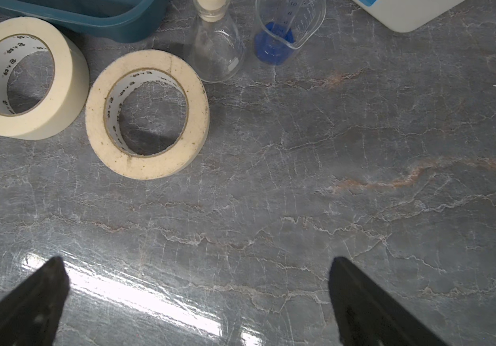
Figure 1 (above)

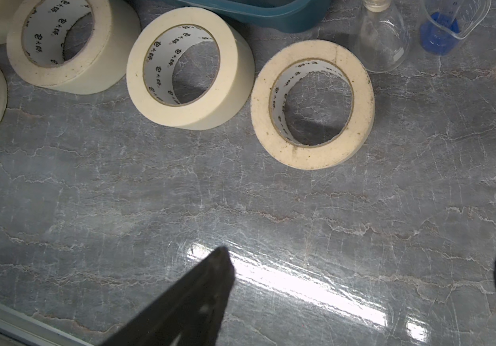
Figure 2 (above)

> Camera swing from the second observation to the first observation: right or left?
Right
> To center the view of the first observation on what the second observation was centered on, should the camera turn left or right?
Left
